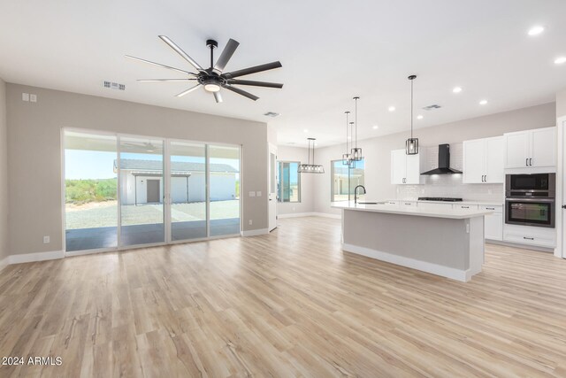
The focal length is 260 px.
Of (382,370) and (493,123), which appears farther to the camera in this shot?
(493,123)

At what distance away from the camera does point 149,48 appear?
3359mm

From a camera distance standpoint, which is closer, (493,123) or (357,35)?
(357,35)

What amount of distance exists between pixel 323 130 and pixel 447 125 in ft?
11.1

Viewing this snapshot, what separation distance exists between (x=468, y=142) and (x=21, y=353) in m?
8.30

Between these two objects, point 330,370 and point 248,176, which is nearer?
point 330,370

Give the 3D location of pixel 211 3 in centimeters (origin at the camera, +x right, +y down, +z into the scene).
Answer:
(-69, -179, 253)

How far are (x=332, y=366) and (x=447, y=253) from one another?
2.75 meters

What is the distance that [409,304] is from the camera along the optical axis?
9.61 ft

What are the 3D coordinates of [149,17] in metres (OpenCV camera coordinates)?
(-1.41, -1.80, 2.74)

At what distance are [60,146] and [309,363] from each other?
561 cm

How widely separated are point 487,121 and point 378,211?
4411mm

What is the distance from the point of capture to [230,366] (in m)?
1.93

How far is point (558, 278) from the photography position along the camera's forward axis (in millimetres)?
3742

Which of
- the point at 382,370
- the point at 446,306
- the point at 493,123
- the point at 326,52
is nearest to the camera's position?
the point at 382,370

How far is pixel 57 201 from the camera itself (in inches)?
189

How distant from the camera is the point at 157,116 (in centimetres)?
577

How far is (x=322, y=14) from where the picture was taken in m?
2.67

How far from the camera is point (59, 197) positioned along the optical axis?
482 cm

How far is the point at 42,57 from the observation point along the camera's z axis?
3564mm

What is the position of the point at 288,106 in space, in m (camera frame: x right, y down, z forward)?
(0.13, -1.83, 5.79)

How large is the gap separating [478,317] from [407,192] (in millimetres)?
5884

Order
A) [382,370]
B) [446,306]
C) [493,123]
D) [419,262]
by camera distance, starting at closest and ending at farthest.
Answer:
1. [382,370]
2. [446,306]
3. [419,262]
4. [493,123]
